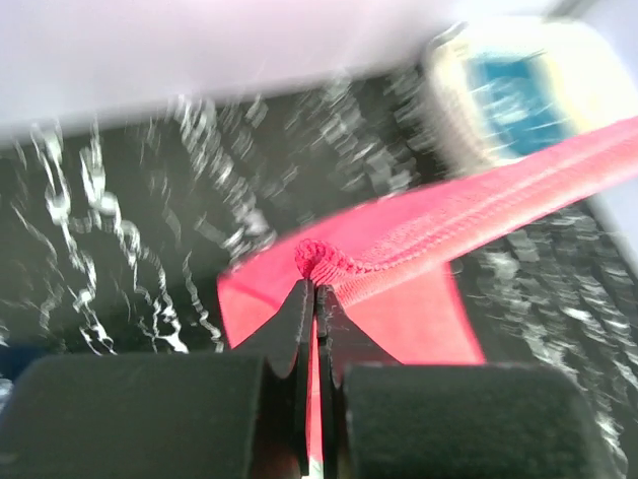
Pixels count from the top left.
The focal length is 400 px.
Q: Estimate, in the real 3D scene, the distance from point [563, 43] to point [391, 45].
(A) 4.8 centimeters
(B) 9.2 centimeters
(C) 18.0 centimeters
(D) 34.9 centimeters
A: (D) 34.9 centimeters
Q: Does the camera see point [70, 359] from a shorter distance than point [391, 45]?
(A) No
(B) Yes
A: (B) Yes
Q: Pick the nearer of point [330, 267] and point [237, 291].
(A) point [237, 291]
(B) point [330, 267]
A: (B) point [330, 267]
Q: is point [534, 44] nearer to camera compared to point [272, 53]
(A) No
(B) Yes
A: (A) No
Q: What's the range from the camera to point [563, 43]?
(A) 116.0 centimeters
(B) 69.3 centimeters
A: (B) 69.3 centimeters
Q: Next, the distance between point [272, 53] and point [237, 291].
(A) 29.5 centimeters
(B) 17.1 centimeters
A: (A) 29.5 centimeters
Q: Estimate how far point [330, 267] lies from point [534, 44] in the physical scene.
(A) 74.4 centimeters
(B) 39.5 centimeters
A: (A) 74.4 centimeters
